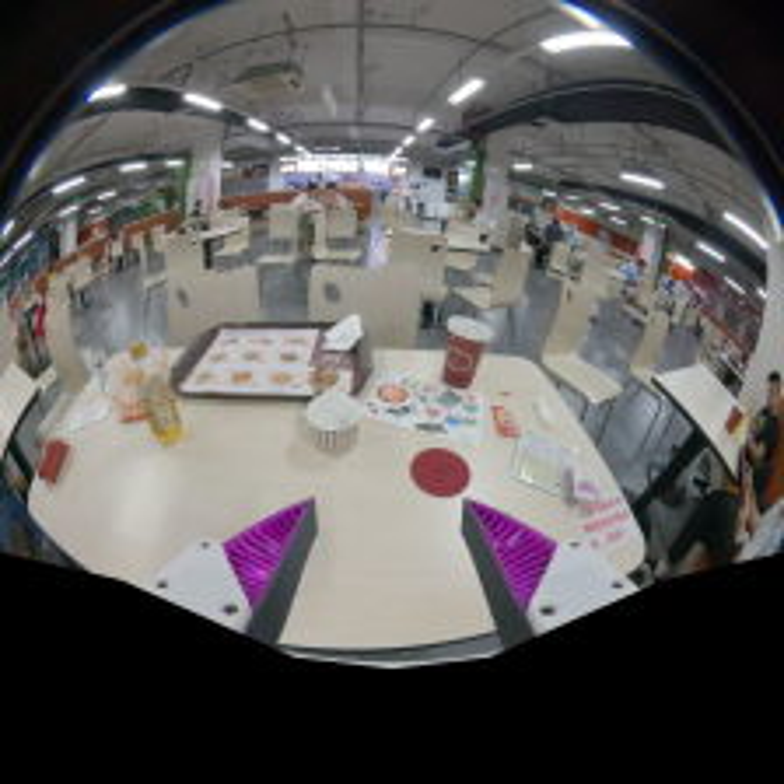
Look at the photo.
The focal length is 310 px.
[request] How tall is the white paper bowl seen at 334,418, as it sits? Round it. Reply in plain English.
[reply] It's 6 centimeters tall.
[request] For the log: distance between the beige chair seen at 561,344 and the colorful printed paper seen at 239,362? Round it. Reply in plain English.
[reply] Close to 152 centimeters.
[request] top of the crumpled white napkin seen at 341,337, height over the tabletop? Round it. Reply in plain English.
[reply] It reaches 4 centimeters.
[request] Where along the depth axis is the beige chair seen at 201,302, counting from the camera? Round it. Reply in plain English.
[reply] The depth is 80 centimeters.
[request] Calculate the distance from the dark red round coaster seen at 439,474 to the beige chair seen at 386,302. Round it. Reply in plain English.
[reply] Close to 63 centimeters.
